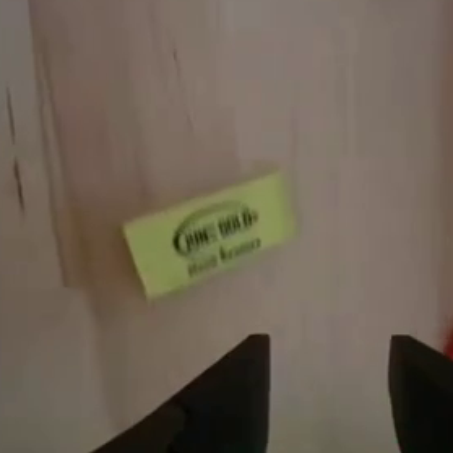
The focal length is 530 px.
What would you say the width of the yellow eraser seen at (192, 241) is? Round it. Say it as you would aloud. Two centimetres
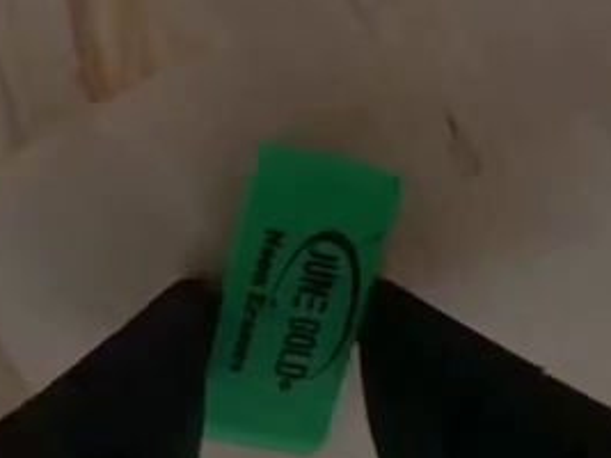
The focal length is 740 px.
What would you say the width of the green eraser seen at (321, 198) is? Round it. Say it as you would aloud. Two centimetres
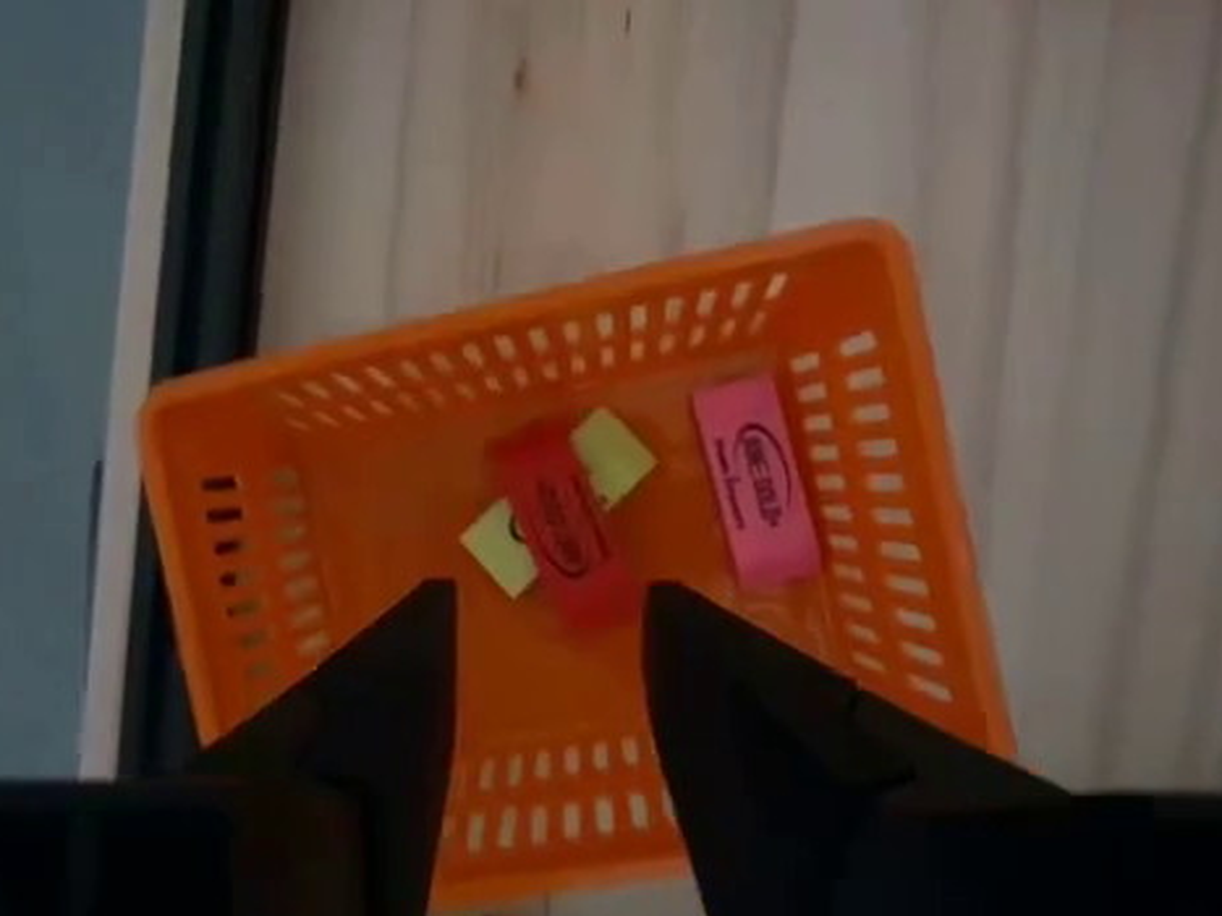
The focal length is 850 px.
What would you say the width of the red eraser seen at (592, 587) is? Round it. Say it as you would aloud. Two centimetres
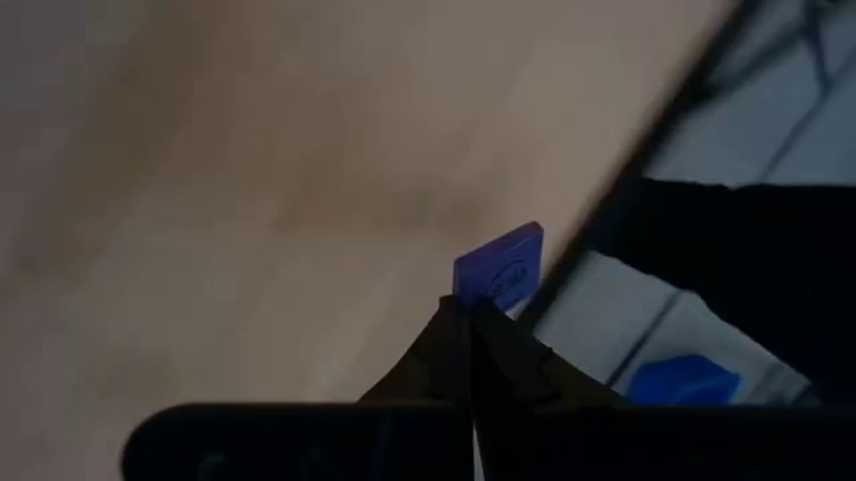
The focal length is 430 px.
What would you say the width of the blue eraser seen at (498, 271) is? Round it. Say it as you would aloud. Two centimetres
